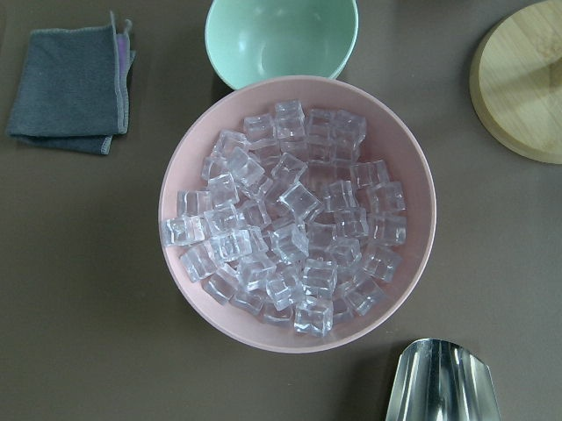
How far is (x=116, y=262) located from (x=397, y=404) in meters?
0.292

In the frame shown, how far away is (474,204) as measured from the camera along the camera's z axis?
0.363 m

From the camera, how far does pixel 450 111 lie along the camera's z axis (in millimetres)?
377

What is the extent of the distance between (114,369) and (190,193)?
205 millimetres

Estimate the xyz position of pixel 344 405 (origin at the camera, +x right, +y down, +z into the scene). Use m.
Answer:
(0.055, 0.173, 0.358)

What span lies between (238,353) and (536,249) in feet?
0.919

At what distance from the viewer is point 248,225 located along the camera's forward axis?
32.8 centimetres

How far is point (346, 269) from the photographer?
0.314m

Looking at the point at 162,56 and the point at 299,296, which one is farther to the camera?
the point at 162,56

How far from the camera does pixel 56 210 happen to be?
0.426 metres

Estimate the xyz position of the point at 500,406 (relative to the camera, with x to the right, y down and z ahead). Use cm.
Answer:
(18.3, 16.6, 34.0)

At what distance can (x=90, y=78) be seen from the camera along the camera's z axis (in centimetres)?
43.0

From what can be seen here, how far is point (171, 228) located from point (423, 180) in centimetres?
18.6

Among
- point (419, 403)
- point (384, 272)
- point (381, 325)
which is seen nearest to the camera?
point (384, 272)

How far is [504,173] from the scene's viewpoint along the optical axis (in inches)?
14.29

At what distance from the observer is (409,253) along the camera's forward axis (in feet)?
0.949

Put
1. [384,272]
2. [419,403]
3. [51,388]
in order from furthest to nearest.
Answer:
[51,388] > [419,403] > [384,272]

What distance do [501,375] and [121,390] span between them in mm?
345

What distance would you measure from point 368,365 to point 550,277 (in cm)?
17.3

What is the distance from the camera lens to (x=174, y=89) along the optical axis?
0.424m

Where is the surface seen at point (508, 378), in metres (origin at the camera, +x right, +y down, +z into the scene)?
(0.191, 0.143, 0.341)

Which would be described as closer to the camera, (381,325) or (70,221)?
(381,325)

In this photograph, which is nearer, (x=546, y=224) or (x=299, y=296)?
(x=299, y=296)
